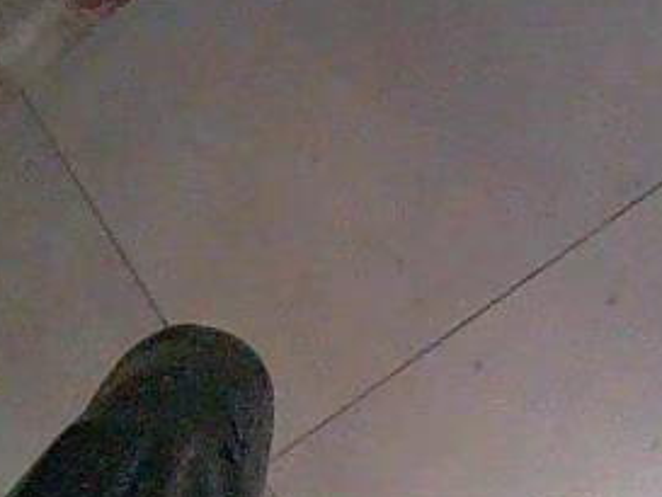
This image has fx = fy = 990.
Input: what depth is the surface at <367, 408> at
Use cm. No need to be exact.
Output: 69cm.
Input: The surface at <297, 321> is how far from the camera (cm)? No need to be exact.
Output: 71cm.
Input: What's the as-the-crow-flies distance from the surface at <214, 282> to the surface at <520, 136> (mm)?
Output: 246mm.
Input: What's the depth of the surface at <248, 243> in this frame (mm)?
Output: 730mm.
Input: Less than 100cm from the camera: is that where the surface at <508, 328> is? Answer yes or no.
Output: Yes.
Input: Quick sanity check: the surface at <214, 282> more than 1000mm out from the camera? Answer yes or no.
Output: No.
